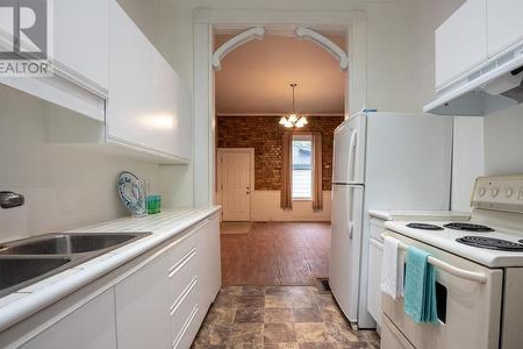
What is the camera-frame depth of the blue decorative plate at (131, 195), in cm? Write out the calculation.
Opposite edges: (127, 171), (134, 215)
True size parallel to the image plane ≈ 33.7 cm
Size in pixels = √((134 − 127)² + (215 − 171)²) = 45 px
Focal length ≈ 280 px
Depth = focal length × true size / size in pixels = 280 × 33.7 / 45 = 209.7 cm
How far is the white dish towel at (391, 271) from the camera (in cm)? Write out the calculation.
Opposite edges: (394, 237), (391, 298)
True size parallel to the image plane ≈ 32.1 cm
Size in pixels = √((394 − 391)² + (298 − 237)²) = 61 px
Depth = focal length × true size / size in pixels = 280 × 32.1 / 61 = 147.3 cm
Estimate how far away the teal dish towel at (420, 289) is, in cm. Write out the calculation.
Opposite edges: (417, 248), (421, 323)
True size parallel to the image plane ≈ 31.9 cm
Size in pixels = √((421 − 417)² + (323 − 248)²) = 75 px
Depth = focal length × true size / size in pixels = 280 × 31.9 / 75 = 119.1 cm
